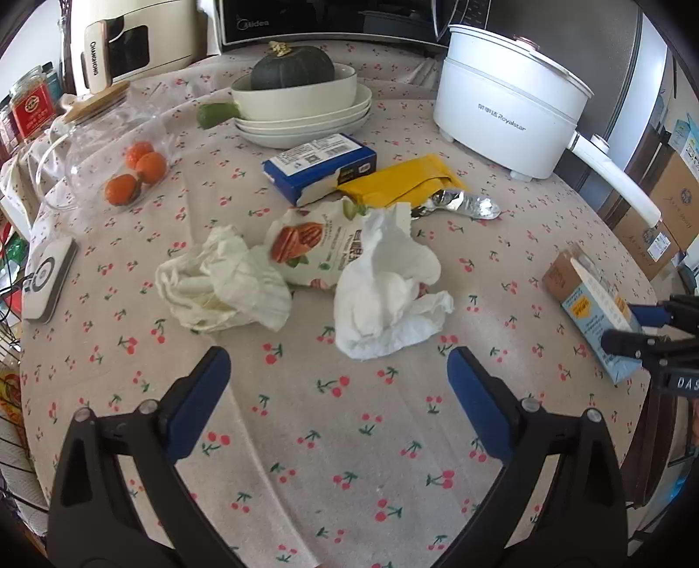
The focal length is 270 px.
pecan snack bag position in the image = (315, 245)
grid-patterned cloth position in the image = grid-patterned cloth not found
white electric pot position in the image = (507, 101)
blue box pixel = (319, 168)
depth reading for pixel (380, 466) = 11.6 cm
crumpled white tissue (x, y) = (385, 293)
